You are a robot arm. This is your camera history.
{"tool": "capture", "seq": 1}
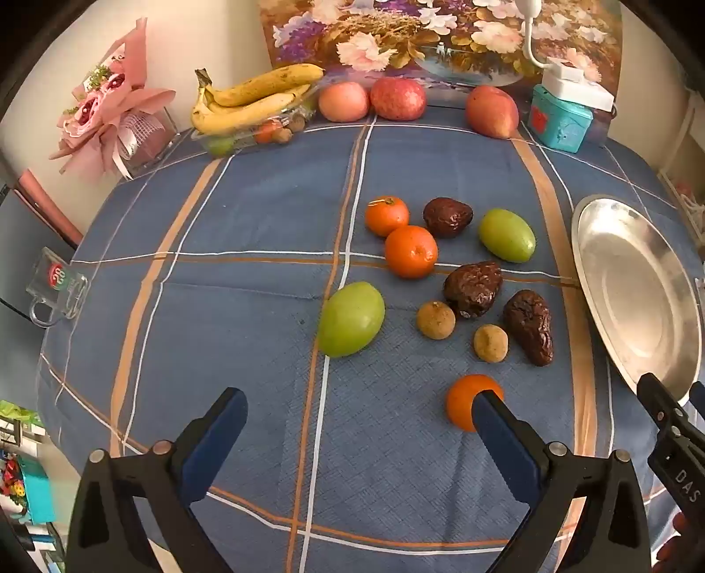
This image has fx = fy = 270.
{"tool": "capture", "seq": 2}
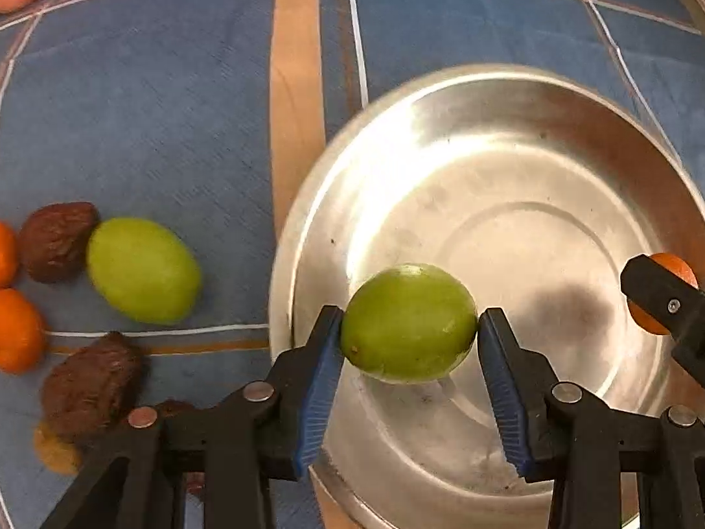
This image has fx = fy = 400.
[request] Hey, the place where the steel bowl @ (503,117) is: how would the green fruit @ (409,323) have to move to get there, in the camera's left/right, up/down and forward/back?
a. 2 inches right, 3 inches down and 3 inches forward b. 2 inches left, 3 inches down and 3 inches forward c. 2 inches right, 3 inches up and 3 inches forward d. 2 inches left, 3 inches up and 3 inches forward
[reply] c.
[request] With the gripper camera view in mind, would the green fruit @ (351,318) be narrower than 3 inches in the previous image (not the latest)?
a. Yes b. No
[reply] a.
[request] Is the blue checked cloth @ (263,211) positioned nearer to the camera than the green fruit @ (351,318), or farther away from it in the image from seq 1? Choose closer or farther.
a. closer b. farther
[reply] b.
